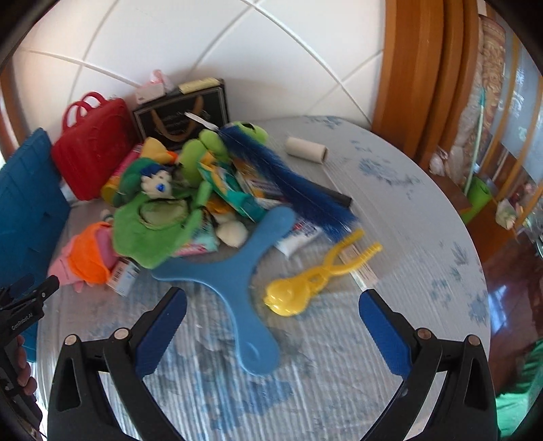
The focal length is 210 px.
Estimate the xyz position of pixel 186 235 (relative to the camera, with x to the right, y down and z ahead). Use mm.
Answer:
(-111, 8, 259)

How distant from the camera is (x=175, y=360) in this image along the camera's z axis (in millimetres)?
228

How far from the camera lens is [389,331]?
7.1 centimetres

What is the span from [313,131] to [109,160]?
0.614m

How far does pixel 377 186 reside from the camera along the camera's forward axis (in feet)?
1.404

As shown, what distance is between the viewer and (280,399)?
197mm

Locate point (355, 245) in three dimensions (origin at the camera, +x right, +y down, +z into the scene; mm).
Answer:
(143, 27, 335)

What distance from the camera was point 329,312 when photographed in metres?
0.268

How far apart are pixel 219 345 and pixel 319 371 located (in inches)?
5.39

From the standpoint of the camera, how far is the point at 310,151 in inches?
18.18

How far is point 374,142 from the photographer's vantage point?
1.835 ft

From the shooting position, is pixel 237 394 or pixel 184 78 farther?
pixel 184 78

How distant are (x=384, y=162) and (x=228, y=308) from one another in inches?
20.44

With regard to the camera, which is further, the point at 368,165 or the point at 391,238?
the point at 368,165

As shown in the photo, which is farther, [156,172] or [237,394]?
[156,172]

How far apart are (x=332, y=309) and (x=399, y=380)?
0.155 m

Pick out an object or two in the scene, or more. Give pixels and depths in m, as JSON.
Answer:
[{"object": "blue three-armed boomerang", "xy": [244, 271], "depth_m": 0.305}, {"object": "blue brush", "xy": [292, 180], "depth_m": 0.353}, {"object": "toothpaste tube", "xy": [299, 237], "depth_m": 0.321}, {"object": "white roll", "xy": [305, 149], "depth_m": 0.465}, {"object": "yellow clamp toy", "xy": [305, 285], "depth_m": 0.263}]

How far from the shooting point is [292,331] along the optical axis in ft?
0.837
